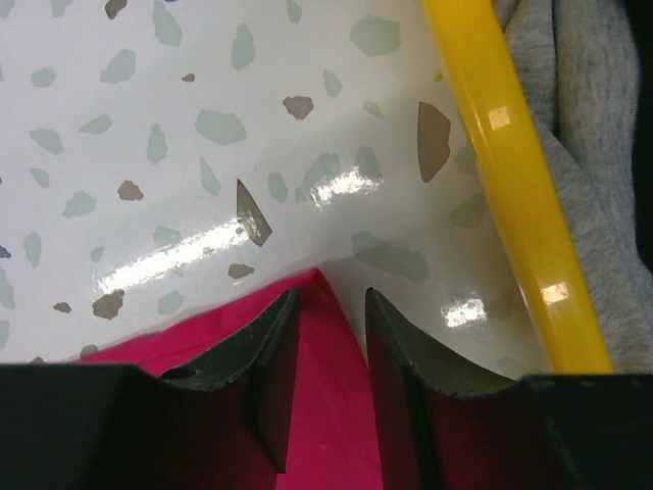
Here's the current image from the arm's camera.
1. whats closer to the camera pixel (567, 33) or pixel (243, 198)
pixel (567, 33)
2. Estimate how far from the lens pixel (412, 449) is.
approximately 6cm
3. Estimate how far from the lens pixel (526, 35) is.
approximately 12cm
